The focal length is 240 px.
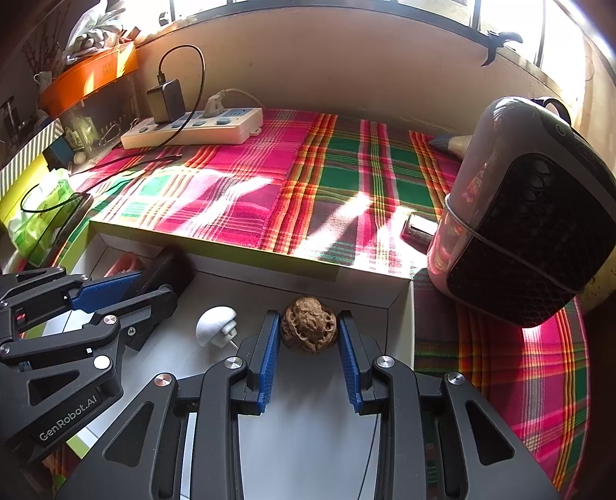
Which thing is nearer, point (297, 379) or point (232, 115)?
point (297, 379)

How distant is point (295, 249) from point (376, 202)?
89 millimetres

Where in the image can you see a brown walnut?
(309, 329)

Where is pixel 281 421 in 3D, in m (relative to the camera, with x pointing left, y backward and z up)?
(0.013, -0.100, -0.083)

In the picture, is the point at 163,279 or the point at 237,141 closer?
the point at 163,279

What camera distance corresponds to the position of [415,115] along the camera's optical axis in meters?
0.318

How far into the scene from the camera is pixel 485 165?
7.8cm

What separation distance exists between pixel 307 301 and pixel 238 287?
0.172 ft

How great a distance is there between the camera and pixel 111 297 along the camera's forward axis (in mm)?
108

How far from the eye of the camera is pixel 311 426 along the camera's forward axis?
9.8 cm

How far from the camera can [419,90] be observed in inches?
11.05

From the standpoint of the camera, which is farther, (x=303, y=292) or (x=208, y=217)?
(x=208, y=217)

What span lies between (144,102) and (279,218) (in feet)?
1.722

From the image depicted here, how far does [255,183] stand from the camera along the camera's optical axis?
8.30 inches

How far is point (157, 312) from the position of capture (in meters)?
0.111

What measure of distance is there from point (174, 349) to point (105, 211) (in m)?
0.202

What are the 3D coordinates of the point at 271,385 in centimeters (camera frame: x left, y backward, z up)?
(1.4, -8.2, -4.9)

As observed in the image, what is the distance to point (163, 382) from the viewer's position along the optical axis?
6.2 centimetres
